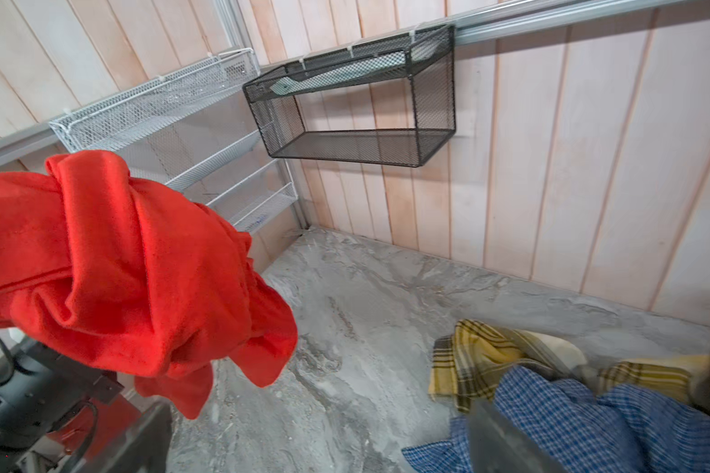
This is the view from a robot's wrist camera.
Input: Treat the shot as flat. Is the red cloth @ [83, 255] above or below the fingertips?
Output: Above.
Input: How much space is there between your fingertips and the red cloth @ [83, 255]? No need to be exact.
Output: 14 centimetres.
